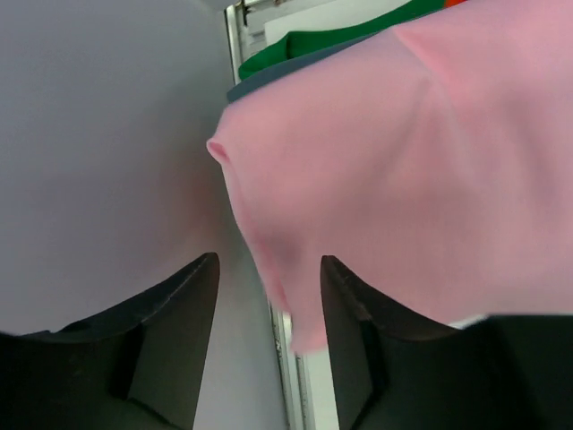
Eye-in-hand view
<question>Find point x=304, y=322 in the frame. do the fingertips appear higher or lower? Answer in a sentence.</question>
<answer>The fingertips are higher in the frame.</answer>
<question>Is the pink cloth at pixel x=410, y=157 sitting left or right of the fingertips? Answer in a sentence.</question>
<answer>The pink cloth is positioned to the gripper's right.</answer>
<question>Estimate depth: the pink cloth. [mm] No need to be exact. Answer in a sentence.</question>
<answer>The distance between the lens and the pink cloth is 176 mm.</answer>
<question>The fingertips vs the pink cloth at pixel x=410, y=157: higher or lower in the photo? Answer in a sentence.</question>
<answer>In the photo, the fingertips appear lower than the pink cloth at pixel x=410, y=157.</answer>
